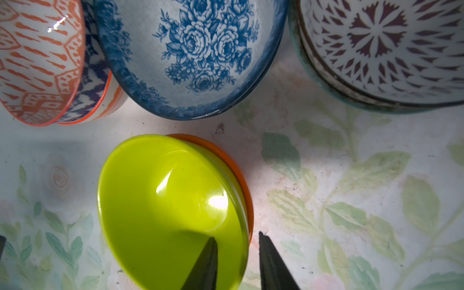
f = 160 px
left or right to line up w/ the lime-green bowl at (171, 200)? left
